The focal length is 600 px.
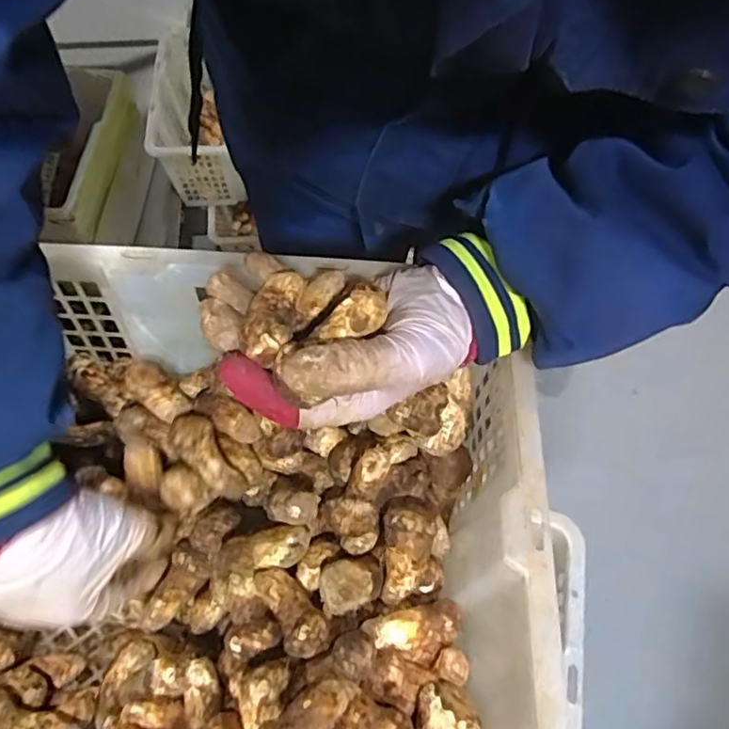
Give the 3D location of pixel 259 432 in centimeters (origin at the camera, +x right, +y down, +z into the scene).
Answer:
(-7.0, 4.5, 40.2)

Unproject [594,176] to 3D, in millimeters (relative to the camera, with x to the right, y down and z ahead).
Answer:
(111, -91, 289)

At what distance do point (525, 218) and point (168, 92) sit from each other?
1.102 meters

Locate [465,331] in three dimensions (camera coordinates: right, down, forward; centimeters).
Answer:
(5.1, -1.7, 30.1)

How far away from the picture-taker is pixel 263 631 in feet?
1.142

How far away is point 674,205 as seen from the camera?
10.70 inches

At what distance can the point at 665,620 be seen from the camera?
129.4 centimetres

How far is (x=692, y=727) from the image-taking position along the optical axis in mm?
1123

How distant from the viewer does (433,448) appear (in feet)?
1.233

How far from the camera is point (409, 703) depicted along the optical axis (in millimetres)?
336

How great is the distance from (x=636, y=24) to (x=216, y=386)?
30.4cm

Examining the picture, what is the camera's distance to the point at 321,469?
0.405m

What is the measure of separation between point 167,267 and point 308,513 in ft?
0.568

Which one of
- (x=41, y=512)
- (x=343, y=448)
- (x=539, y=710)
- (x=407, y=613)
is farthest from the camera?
(x=343, y=448)

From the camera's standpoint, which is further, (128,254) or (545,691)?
(128,254)

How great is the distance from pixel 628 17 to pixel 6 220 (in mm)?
255

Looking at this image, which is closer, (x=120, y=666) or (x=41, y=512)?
(x=41, y=512)

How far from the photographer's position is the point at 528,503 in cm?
29.8

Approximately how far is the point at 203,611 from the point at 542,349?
27.0 cm

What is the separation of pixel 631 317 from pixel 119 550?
29.1 cm

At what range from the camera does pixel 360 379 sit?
0.855ft

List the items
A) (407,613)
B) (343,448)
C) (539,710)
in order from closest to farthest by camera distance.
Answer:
(539,710)
(407,613)
(343,448)

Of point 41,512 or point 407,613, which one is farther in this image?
point 407,613
